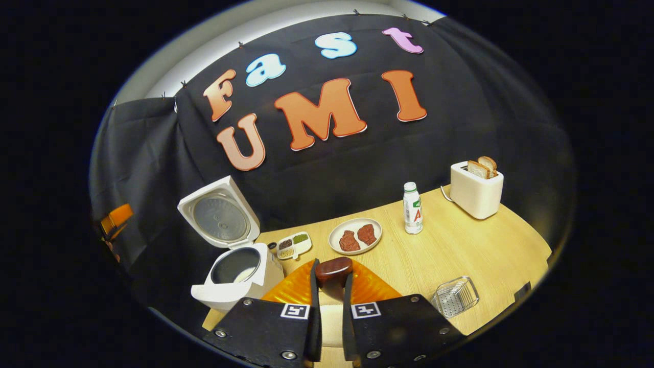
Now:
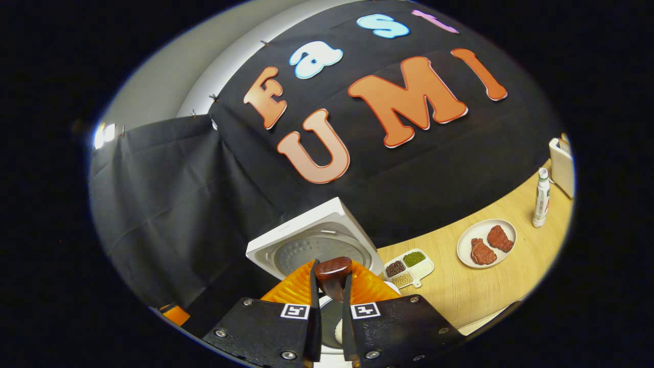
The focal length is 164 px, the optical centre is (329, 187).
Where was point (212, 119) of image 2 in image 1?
[176, 102]
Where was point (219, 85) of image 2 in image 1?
[191, 73]
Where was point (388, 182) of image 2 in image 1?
[289, 177]
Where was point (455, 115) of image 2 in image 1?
[353, 131]
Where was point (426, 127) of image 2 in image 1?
[325, 138]
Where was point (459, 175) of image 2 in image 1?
[349, 178]
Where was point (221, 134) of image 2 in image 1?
[178, 117]
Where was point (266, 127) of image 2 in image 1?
[213, 119]
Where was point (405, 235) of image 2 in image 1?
[302, 221]
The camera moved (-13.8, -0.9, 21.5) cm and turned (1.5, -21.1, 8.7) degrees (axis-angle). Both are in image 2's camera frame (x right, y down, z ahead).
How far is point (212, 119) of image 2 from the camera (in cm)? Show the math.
In image 1: (176, 102)
Lens distortion: too large to triangulate
Depth: about 79.0 cm
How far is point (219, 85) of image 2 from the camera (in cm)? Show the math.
In image 1: (191, 73)
Lens distortion: too large to triangulate
Depth: about 70.2 cm
